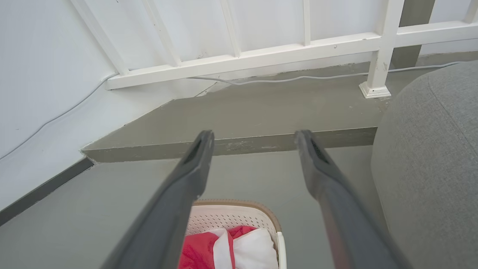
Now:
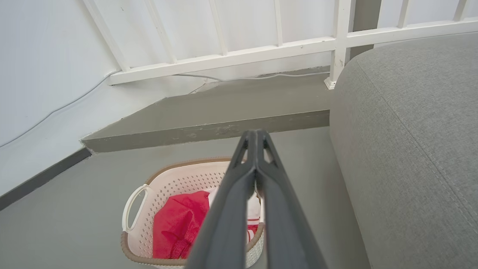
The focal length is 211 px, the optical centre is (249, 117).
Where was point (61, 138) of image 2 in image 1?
[59, 149]
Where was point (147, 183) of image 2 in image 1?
hidden
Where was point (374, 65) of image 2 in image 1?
[466, 102]
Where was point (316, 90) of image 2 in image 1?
[349, 98]
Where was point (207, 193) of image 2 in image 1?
[215, 237]
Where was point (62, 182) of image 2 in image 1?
[63, 196]
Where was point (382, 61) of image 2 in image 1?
out of view
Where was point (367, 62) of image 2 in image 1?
[452, 94]
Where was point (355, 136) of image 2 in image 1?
[428, 211]
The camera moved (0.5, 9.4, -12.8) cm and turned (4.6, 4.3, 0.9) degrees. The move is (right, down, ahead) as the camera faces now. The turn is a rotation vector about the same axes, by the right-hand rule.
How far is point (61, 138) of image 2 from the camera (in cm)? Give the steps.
Match in image 1: (59, 149)
Lens distortion: too large to triangulate
Estimated depth ~ 75.2 cm
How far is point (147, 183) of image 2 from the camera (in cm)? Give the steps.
Match in image 1: hidden, so can't triangulate
Estimated depth ~ 49.1 cm
